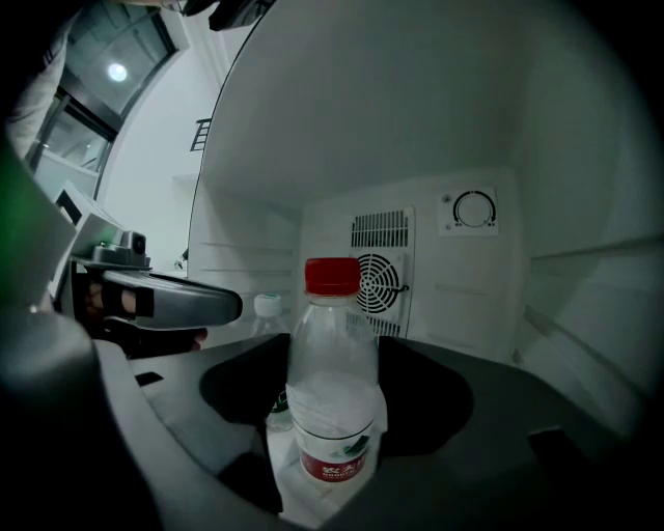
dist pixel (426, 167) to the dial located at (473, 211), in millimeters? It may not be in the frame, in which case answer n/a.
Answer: approx. 68 millimeters
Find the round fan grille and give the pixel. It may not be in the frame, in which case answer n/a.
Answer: (378, 279)
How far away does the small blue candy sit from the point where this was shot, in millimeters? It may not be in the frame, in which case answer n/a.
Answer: n/a
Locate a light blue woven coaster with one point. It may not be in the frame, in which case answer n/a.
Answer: n/a
